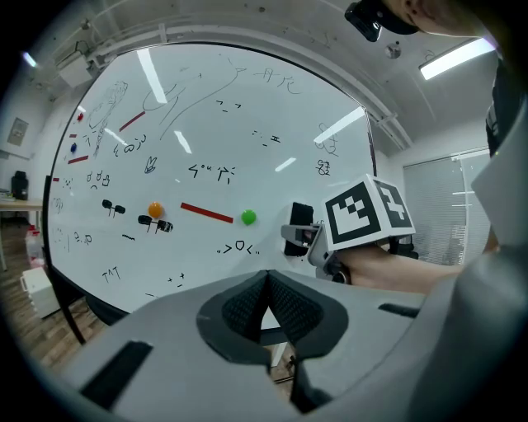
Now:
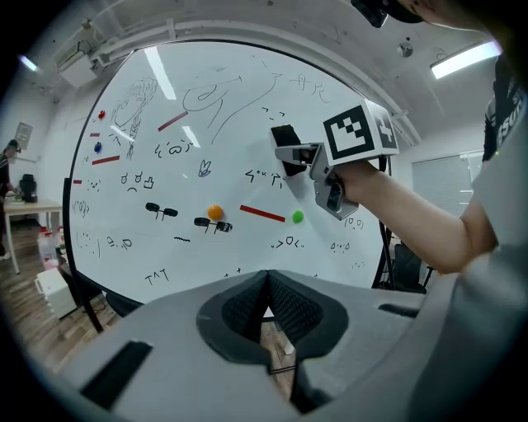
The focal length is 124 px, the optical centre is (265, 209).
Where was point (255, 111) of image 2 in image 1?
[208, 105]
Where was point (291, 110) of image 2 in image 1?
[250, 102]
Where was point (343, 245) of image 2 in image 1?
hidden
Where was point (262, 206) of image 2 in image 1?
[205, 204]
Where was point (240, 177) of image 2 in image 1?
[184, 172]
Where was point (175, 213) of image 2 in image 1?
[123, 210]
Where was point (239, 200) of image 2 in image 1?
[181, 197]
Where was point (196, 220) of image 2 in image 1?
[140, 218]
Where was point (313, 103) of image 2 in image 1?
[278, 94]
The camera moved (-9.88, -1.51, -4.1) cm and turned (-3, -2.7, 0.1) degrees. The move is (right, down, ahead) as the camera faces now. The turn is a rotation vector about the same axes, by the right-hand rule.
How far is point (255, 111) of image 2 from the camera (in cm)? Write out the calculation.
Match in image 1: (208, 105)
Lens distortion: too large to triangulate
Depth by eye: about 25.9 cm
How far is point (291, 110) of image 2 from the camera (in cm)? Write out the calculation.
Match in image 1: (250, 102)
Lens distortion: too large to triangulate
Depth by eye: about 28.1 cm
